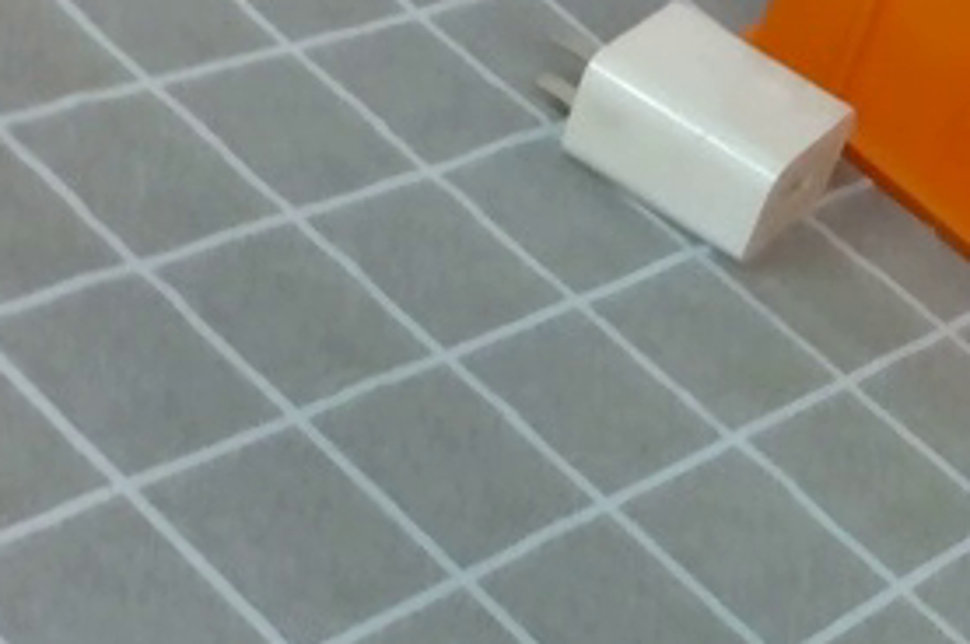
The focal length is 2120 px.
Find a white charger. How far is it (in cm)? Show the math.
Position in the image: (702, 124)
Edges: (594, 55), (816, 201)
Span in pixels = sqrt((816 - 594)^2 + (201 - 55)^2) = 266 px
Real span: about 6.2 cm
Distance = focal length * real span / span in pixels = 2120 * 6.2 / 266 = 49.4 cm
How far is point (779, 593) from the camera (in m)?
0.413
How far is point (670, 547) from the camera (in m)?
0.412
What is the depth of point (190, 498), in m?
0.380
